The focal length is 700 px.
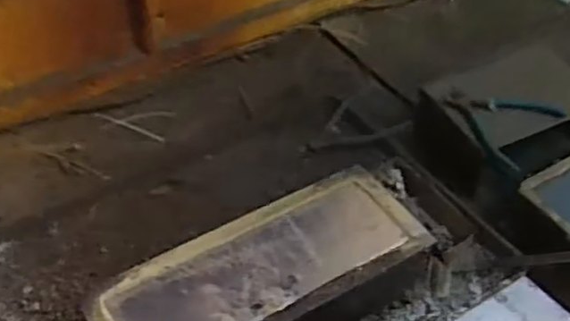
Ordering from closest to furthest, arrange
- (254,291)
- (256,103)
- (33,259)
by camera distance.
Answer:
(254,291) < (33,259) < (256,103)

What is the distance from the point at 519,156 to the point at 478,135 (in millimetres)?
81

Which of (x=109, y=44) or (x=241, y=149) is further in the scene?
(x=109, y=44)

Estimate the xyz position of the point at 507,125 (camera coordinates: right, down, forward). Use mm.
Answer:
(288, -44, 899)

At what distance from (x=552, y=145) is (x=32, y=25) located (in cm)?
73.2

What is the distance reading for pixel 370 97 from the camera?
1017mm

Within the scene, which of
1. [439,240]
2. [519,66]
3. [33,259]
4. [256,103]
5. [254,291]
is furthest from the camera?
[256,103]

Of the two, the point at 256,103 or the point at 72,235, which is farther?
the point at 256,103

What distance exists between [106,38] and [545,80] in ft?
2.061

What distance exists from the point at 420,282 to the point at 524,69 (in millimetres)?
355

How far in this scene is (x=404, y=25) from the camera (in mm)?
1220

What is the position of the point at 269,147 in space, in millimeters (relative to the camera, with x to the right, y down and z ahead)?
(-21, -17, 975)

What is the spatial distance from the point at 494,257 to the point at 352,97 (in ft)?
1.077

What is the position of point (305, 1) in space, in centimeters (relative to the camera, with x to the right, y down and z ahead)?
(3.6, -26.9, 122.4)

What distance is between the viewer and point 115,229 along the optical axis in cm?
85.2

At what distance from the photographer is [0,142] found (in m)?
1.010

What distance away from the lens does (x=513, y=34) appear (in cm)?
120.2

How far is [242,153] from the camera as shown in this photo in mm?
972

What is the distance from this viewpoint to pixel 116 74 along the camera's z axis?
3.609 feet

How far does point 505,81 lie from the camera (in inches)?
36.58

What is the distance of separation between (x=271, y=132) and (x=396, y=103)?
0.190 m

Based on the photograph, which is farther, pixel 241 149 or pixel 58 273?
pixel 241 149

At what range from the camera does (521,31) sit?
47.52 inches
